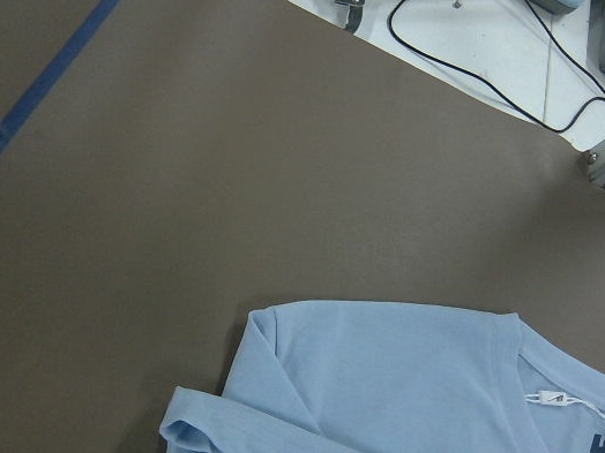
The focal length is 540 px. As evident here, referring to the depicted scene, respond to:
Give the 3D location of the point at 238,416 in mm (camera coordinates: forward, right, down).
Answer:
(258, -31, 92)

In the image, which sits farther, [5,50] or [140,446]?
[5,50]

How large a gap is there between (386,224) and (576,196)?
0.569 feet

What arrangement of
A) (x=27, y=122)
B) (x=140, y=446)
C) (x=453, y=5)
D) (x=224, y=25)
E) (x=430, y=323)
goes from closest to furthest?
1. (x=140, y=446)
2. (x=27, y=122)
3. (x=430, y=323)
4. (x=224, y=25)
5. (x=453, y=5)

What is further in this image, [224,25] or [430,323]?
[224,25]

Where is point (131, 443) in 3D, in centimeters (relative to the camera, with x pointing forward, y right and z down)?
(23.9, -7.7, 9.8)

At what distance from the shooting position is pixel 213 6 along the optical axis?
373 millimetres

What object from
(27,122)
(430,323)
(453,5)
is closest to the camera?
(27,122)

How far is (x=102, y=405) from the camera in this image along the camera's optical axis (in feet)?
0.79

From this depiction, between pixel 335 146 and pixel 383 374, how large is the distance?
149 mm

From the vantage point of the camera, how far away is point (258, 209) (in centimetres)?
31.6

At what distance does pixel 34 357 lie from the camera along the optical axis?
24.1cm

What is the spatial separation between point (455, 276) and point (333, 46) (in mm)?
188

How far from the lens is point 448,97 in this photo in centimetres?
41.7

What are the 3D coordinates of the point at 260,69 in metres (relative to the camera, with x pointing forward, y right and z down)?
(0.363, -0.028, -0.106)

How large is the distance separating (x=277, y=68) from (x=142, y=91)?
0.10m

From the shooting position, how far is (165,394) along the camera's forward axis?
0.832 feet

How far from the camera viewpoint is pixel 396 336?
31.0 centimetres

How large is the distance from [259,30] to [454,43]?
1.070 feet

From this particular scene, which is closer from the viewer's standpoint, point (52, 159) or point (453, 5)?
point (52, 159)

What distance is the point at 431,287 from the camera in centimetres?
33.3

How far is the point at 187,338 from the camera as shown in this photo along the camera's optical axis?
269 mm

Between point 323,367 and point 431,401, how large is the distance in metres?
0.07
